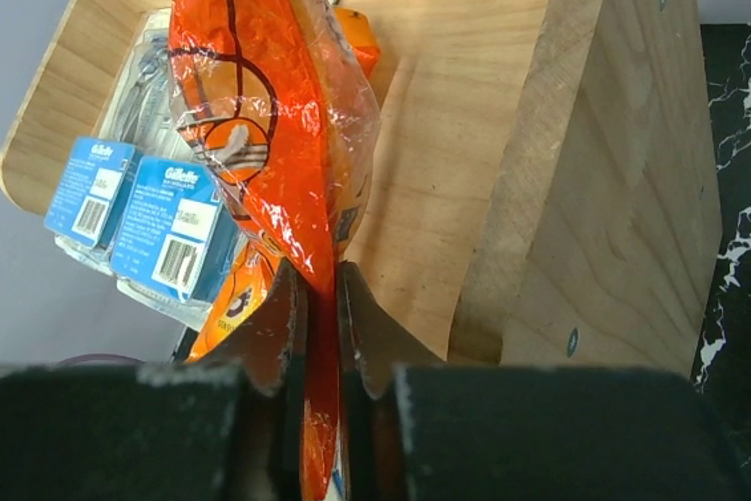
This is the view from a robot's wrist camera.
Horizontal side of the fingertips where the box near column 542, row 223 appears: right
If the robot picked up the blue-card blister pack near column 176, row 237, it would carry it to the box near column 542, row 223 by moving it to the right in the frame.
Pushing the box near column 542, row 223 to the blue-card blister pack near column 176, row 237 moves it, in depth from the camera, farther
